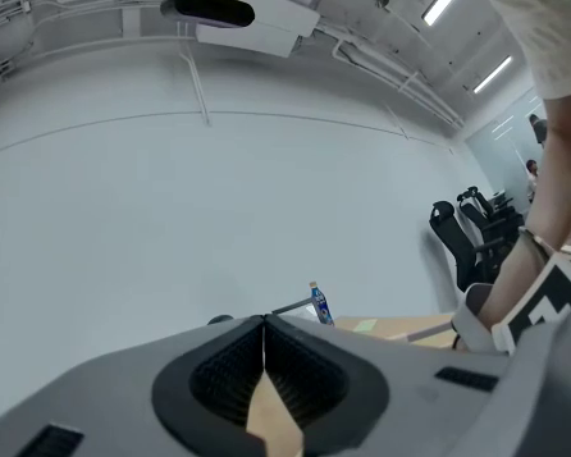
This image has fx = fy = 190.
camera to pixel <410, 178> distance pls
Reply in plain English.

Relative to the camera, pixel <410, 178> sits at a depth of 5.9 ft.

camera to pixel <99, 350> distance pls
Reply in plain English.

Relative to the camera, pixel <99, 350> sits at a depth of 1.4 ft.

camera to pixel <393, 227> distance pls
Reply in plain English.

Relative to the camera, pixel <393, 227> sits at a depth of 4.5 ft.

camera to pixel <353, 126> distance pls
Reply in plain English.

Relative to the camera, pixel <353, 126> sits at a depth of 5.6 ft.

